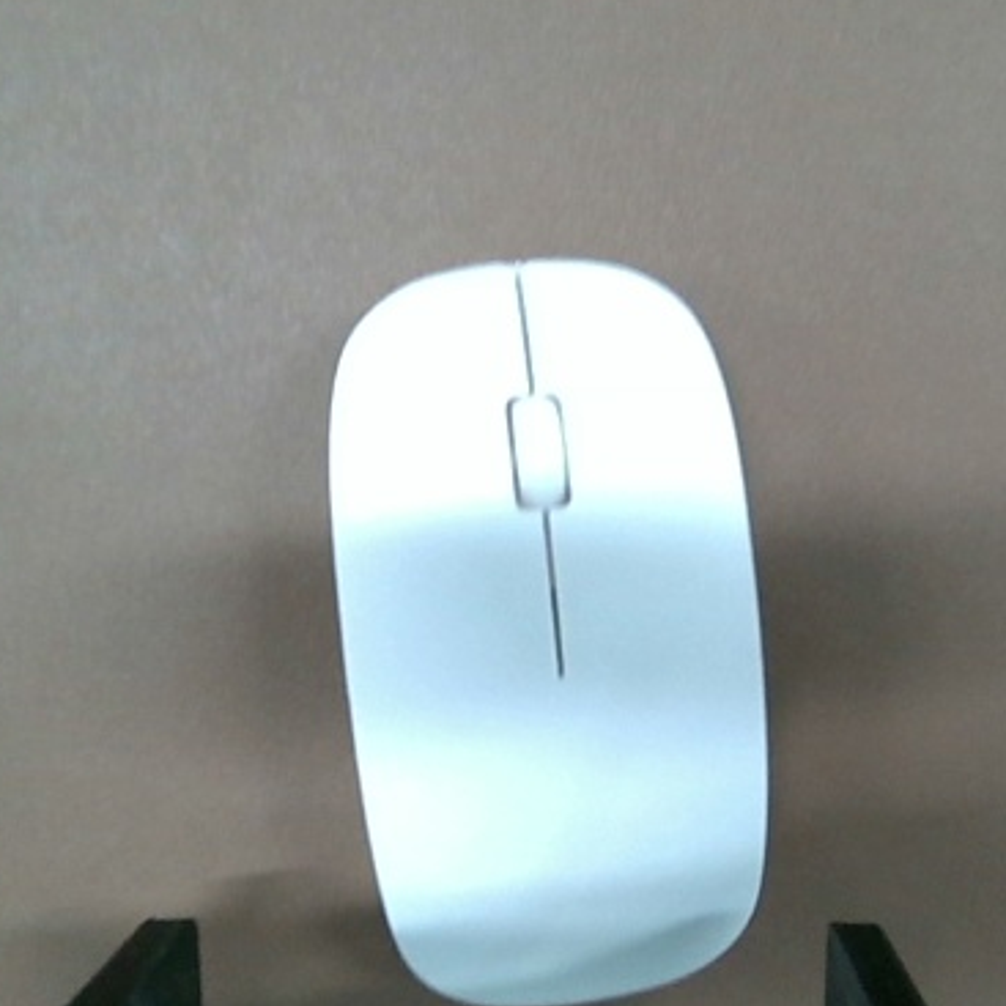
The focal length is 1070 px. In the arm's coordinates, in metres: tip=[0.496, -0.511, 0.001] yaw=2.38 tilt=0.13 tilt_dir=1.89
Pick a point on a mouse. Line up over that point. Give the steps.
Mouse: at (546, 560)
Going straight down, the gripper lands at: (514, 948)
Error right in the image ≈ 0.005 m
Error up in the image ≈ 0.063 m
Image right, in the arm's axes = (cos(yaw), sin(yaw)) = (cos(2.38), sin(2.38)) = (-0.724, 0.690)
Image up, in the arm's axes = (-sin(yaw), cos(yaw)) = (-0.690, -0.724)
Move = error right × image right + error up × image up = 0.005 × (-0.724, 0.690) + 0.063 × (-0.690, -0.724) = (-0.047, -0.042) m
Target = tip + move = (0.496, -0.511) + (-0.047, -0.042) = (0.449, -0.553) m
Length of the move = √((-0.047)² + (-0.042)²) = 0.063 m
Lined up before moving (within 0.02 m)? 0.063 ≥ 0.02, so no
